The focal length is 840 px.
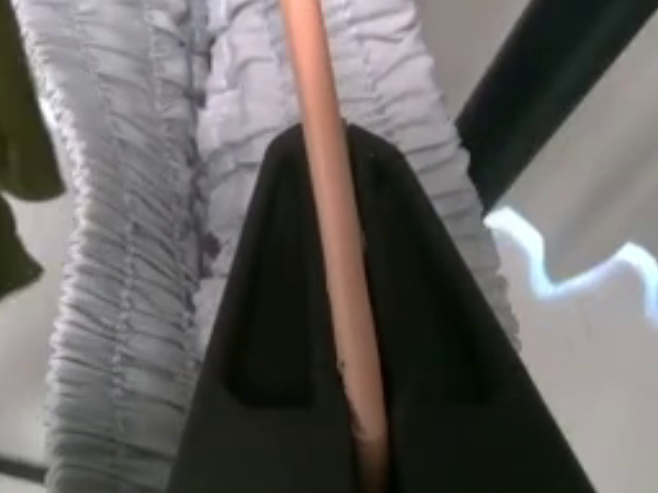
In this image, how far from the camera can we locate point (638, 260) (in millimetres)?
1376

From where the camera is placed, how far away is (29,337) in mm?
1103

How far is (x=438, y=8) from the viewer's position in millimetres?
939

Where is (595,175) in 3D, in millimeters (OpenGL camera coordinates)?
(367, 100, -1181)

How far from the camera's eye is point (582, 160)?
116.6cm

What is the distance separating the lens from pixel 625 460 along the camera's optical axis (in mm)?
1292

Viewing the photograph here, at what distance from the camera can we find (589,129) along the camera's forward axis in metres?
1.11

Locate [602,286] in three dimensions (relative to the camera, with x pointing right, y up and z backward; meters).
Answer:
(0.442, -0.062, -1.400)

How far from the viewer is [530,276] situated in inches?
54.12

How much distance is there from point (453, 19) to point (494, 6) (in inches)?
1.98

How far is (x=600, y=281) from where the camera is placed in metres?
1.40

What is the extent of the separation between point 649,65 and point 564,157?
0.23 metres

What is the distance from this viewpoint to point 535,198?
127.6 cm

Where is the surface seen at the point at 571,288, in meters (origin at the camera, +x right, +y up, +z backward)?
(0.389, -0.066, -1.386)
